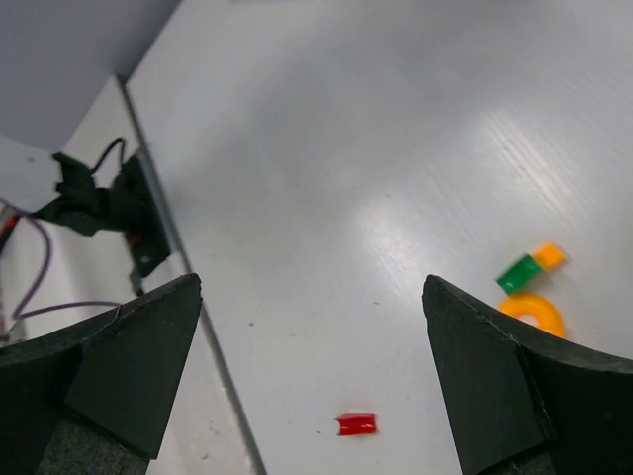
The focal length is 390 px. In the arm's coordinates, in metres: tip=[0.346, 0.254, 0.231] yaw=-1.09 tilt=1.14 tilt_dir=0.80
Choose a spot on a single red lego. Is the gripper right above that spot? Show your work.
Single red lego: pixel (355, 425)
Where the gripper would land: (464, 292)
Gap right in the image ≈ -0.100 m
Gap up in the image ≈ -0.119 m
Image right, in the arm's axes = (cos(yaw), sin(yaw)) = (cos(-1.09), sin(-1.09)) = (0.462, -0.887)
Image up, in the arm's axes = (-sin(yaw), cos(yaw)) = (0.887, 0.462)
Move = gap right × image right + gap up × image up = -0.100 × (0.462, -0.887) + (-0.119) × (0.887, 0.462) = (-0.152, 0.034) m
New position = tip + move = (0.346, 0.254) + (-0.152, 0.034) = (0.194, 0.288) m
Length of the move = √((-0.152)² + 0.034²) = 0.156 m
Lined up (within 0.02 m)? 0.156 ≥ 0.02, so no
